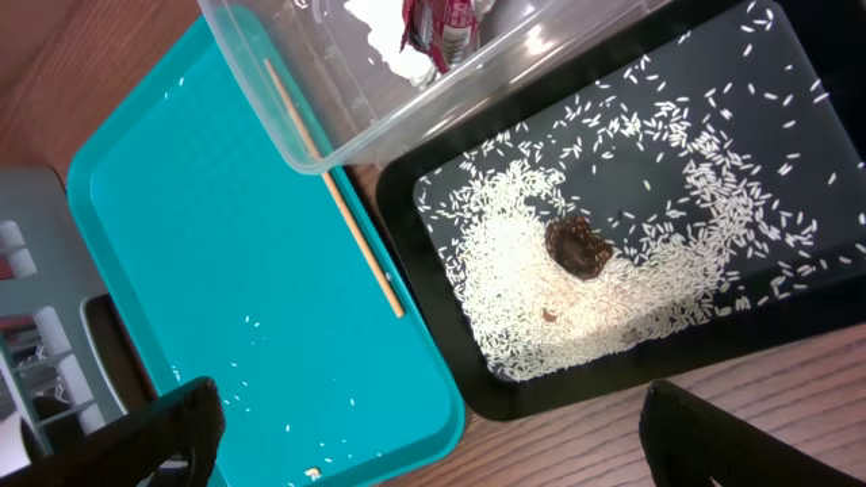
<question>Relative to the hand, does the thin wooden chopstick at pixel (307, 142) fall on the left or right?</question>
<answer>That's left.</answer>
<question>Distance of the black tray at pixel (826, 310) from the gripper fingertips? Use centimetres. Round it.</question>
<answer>That's about 26 cm.</answer>
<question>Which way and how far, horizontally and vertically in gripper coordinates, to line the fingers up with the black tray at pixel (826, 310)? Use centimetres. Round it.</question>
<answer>You'd move 21 cm right and 6 cm down.</answer>
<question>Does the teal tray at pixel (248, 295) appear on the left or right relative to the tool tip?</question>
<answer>The teal tray at pixel (248, 295)? left.</answer>
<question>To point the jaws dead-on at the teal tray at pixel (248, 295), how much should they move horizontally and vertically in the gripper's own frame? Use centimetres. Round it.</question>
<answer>The gripper should go 17 cm left and 14 cm down.</answer>
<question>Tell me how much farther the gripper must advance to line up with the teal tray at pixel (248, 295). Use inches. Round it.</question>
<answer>11 in along the approach axis.</answer>
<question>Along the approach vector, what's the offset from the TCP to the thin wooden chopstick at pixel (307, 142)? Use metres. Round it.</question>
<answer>Something like 0.19 m.</answer>
